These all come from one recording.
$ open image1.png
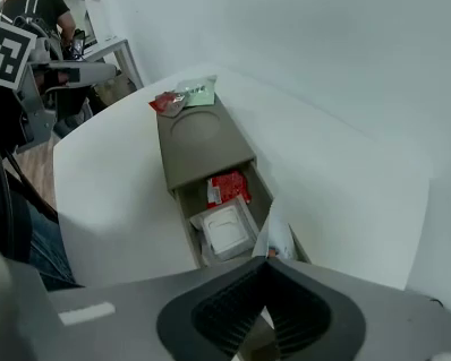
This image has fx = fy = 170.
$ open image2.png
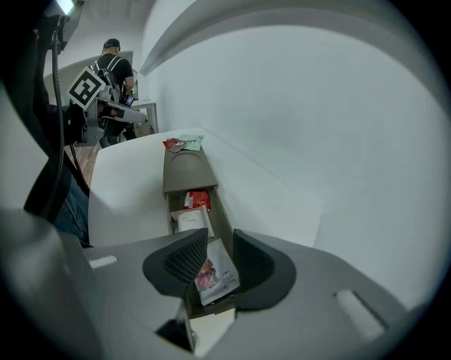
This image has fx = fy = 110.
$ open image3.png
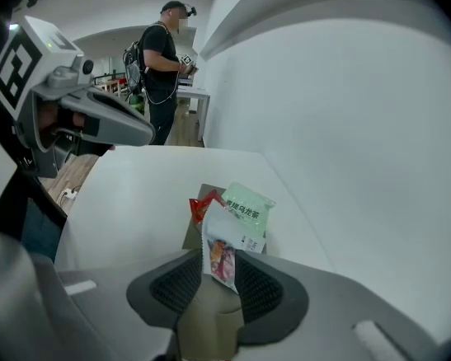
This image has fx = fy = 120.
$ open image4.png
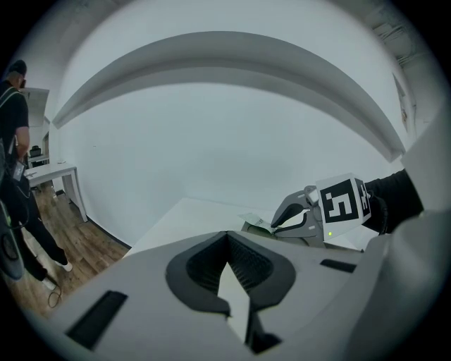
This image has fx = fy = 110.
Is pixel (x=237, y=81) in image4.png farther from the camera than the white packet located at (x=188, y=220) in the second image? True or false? true
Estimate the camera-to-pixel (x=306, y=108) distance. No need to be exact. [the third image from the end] 24 cm
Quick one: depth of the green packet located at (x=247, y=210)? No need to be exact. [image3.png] 20 cm
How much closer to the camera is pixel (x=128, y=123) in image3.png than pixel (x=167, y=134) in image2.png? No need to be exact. 42 cm
